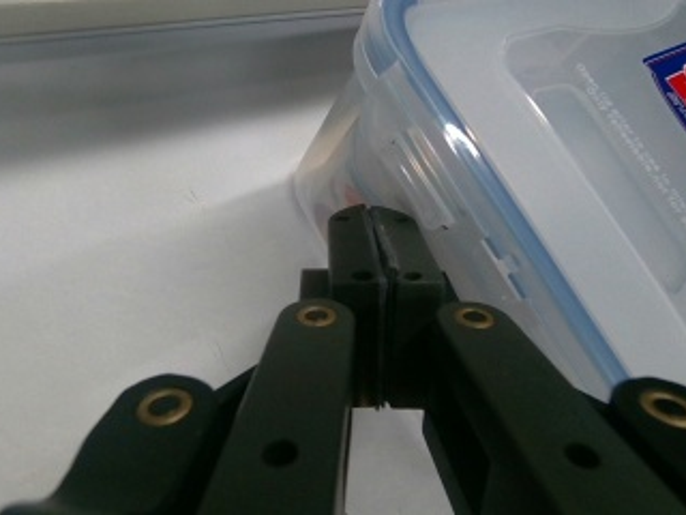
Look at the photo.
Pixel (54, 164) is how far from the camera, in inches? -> 4.7 in
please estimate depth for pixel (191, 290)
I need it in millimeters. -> 122 mm
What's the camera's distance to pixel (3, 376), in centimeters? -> 9.7 cm
